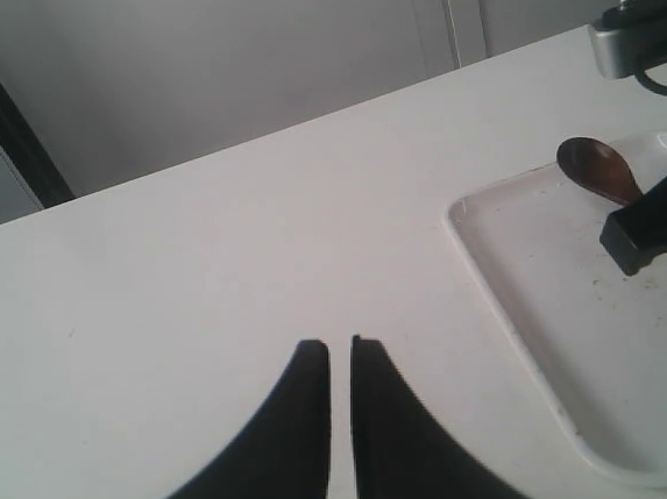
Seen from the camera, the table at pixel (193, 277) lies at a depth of 51.1 centimetres.
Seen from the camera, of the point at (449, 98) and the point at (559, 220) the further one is the point at (449, 98).
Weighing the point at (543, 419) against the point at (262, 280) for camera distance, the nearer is the point at (543, 419).
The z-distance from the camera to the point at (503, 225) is 45.7 centimetres.
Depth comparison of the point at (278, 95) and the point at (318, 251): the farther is the point at (278, 95).
